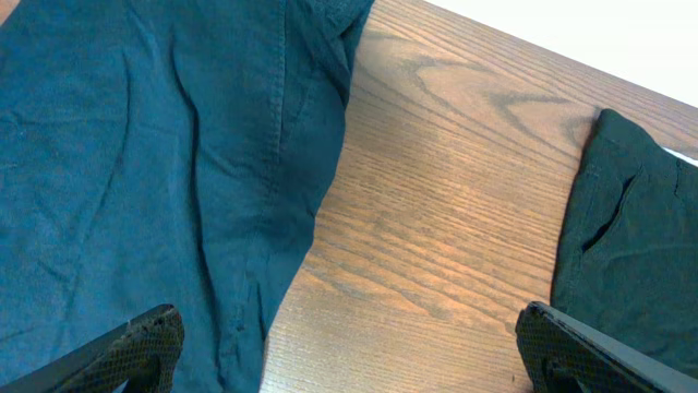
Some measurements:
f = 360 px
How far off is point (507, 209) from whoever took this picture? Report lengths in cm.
37.3 cm
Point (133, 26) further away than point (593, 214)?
no
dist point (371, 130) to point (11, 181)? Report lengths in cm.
27.9 cm
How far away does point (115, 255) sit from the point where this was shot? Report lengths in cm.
24.1 cm
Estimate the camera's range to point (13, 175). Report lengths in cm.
22.0 cm
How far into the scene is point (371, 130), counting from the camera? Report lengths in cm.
36.2 cm
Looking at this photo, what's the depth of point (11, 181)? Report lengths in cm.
21.9 cm
